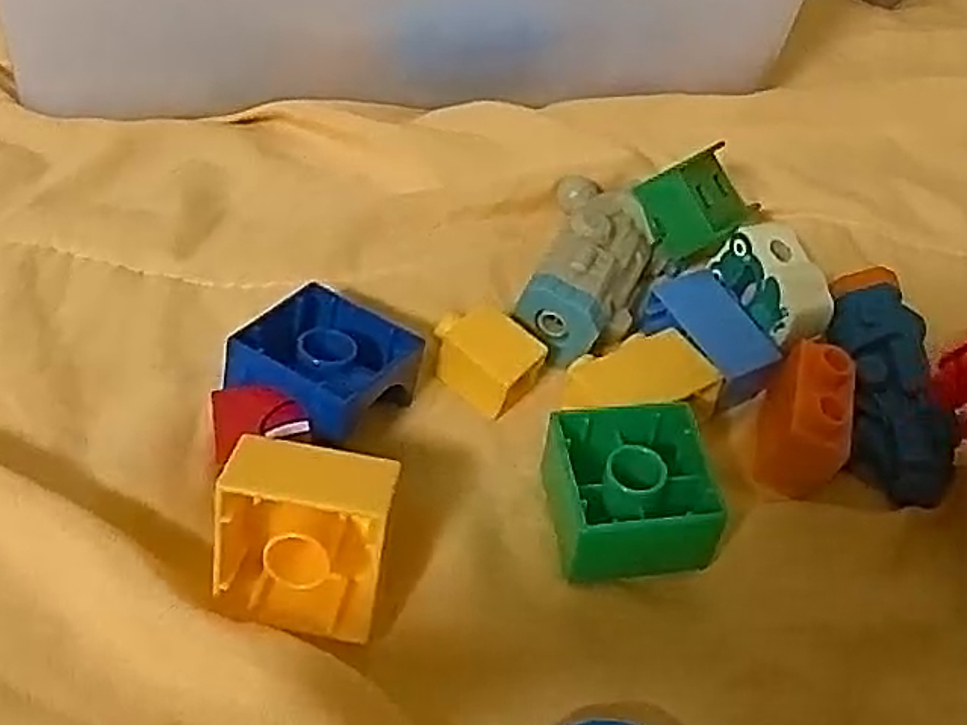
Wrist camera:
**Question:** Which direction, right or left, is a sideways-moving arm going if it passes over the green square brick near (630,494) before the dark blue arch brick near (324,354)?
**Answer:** left

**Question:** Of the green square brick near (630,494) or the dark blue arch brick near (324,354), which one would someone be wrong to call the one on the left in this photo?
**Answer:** the green square brick

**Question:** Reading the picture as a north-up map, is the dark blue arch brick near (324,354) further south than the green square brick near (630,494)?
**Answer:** no

